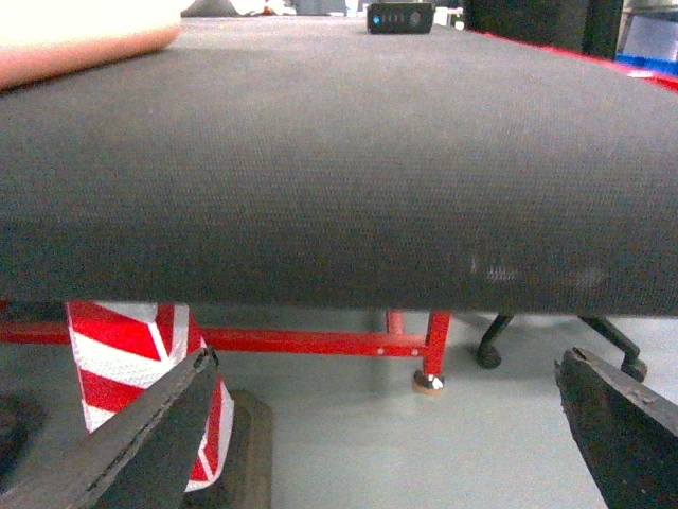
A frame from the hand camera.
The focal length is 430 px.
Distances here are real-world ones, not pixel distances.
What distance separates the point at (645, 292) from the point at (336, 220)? 12 centimetres
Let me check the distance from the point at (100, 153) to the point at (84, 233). 3 centimetres
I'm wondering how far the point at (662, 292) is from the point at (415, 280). 9 centimetres
